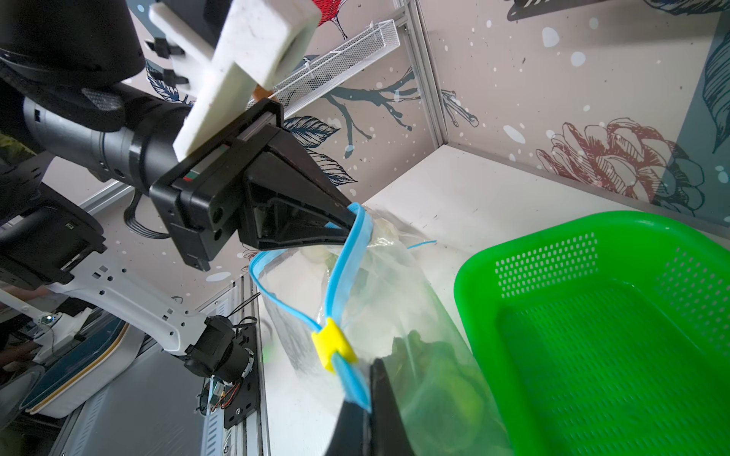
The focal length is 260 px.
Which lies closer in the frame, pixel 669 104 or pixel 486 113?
pixel 669 104

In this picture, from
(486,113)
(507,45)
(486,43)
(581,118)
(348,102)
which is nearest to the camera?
(581,118)

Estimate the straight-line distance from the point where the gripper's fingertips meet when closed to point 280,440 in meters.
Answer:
0.45

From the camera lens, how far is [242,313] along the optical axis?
682mm

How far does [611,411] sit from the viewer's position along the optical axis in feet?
0.93

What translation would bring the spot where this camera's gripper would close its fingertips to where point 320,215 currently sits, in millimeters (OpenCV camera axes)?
(-28, -56, 60)

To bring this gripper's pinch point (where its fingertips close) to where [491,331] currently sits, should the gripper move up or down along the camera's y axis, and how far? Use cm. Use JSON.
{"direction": "down", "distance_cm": 9.5}

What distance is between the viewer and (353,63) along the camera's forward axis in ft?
2.07

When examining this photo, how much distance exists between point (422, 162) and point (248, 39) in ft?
2.49

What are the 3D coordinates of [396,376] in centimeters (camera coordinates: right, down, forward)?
(1.3, 6.1, 11.2)

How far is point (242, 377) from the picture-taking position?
526 mm

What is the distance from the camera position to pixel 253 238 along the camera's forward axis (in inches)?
6.65

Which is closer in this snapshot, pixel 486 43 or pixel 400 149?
pixel 486 43

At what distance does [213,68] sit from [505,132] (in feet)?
2.30

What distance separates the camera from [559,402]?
307 mm

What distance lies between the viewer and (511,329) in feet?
1.25

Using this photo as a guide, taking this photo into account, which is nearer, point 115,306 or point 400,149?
point 115,306

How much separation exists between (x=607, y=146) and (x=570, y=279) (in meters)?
0.27

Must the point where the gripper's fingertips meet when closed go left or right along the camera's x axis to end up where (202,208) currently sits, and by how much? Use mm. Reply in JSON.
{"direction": "left", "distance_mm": 81}

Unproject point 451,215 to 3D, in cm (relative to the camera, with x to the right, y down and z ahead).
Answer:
(19.9, -2.1, 60.1)

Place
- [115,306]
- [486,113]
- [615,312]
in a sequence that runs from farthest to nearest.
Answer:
[486,113], [115,306], [615,312]

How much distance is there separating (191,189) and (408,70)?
30.64 inches

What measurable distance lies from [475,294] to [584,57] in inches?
16.55

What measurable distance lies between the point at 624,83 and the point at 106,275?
0.82 m

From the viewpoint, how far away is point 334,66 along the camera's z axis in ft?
2.06

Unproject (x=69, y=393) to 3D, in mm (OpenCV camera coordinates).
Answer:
(-786, 414, 676)

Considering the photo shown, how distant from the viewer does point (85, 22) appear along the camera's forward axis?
0.392 feet
